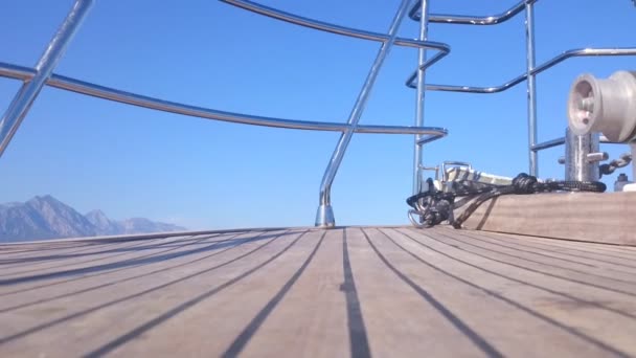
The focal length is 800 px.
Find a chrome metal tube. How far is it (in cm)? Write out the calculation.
Position in the image: (581, 156)
Endpoints: (578, 135), (583, 180)
Span in pixels = √((583 - 578)² + (180 - 135)²) = 45 px
Physical span ≈ 11.1 cm
Depth = focal length · physical span / span in pixels = 800 · 11.1 / 45 = 197.3 cm
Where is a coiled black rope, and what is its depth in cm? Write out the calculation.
Position in the image: (490, 194)
Endpoints: (408, 204), (603, 183)
Span in pixels = √((603 - 408)² + (204 - 183)²) = 196 px
Physical span ≈ 47.5 cm
Depth = focal length · physical span / span in pixels = 800 · 47.5 / 196 = 193.9 cm
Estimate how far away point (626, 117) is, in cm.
161.3
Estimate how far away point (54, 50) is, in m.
1.59
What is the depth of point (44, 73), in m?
1.57
